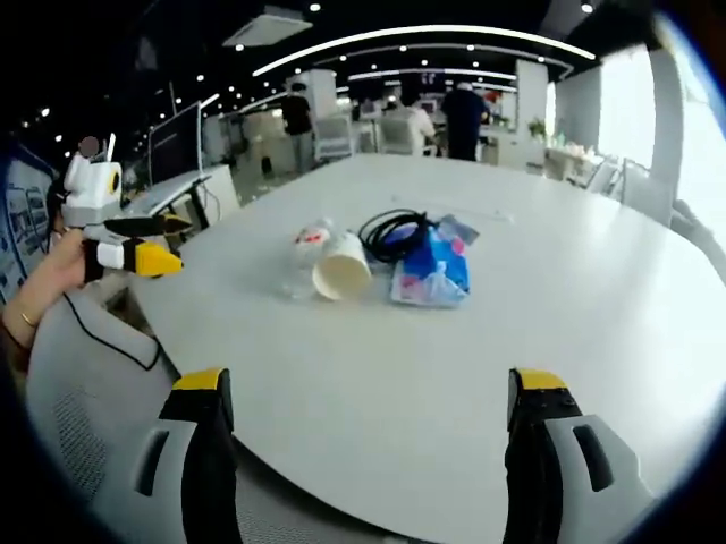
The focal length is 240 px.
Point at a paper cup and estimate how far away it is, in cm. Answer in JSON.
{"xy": [342, 274], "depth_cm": 29.4}
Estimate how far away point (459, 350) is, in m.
0.233
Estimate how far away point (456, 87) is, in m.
1.899
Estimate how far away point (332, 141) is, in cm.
249.9
